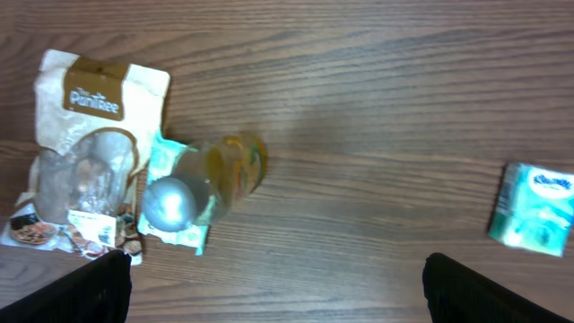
Query: If a background remover erased everything farther away than the nearer of the grey cap seen at x=176, y=196 and the teal packet seen at x=531, y=224, would the grey cap seen at x=176, y=196 be erased?
[A] yes
[B] no
Result: B
Query: Shove the teal packet seen at x=531, y=224 away from the grey cap seen at x=176, y=196: does it go right or left in this picture?
[A] left
[B] right
Result: B
Query: If you push the teal packet seen at x=531, y=224 sideways from its left side, as seen from the camera, does it move toward the gripper or away from the gripper?
[A] toward the gripper
[B] away from the gripper
Result: B
